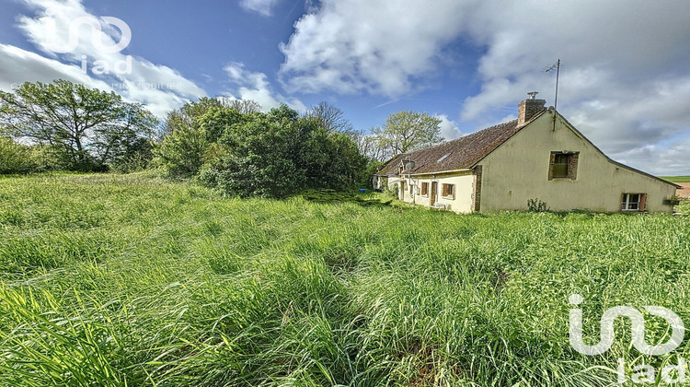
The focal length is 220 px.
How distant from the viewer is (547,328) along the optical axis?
188cm

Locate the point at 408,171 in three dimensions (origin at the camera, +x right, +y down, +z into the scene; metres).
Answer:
(5.49, -1.88, 18.86)

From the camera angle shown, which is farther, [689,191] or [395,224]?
[689,191]

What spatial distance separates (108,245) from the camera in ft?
13.5

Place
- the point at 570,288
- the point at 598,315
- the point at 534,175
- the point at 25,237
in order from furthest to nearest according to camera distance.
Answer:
1. the point at 534,175
2. the point at 25,237
3. the point at 570,288
4. the point at 598,315

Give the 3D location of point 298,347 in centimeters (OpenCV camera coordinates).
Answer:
(-38, 127, 179)

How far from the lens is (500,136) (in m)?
13.0

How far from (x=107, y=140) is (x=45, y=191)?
83.8ft

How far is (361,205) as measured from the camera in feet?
30.1

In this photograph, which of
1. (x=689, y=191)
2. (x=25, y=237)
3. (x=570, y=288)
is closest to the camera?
(x=570, y=288)

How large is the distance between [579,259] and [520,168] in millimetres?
10789

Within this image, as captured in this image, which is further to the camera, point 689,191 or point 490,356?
point 689,191

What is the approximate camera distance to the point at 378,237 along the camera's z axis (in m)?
4.55

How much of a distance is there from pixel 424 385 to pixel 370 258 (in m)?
2.05

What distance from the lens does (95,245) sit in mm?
4051

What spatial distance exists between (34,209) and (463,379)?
35.7 feet

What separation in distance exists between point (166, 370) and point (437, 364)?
2008 mm

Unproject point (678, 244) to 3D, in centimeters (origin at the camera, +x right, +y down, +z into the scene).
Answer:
(539, 82, 349)

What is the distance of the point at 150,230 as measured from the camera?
16.7 feet

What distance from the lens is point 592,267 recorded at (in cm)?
291

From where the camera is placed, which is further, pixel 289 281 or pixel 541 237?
pixel 541 237

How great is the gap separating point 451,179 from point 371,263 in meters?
12.0

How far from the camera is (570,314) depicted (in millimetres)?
2047
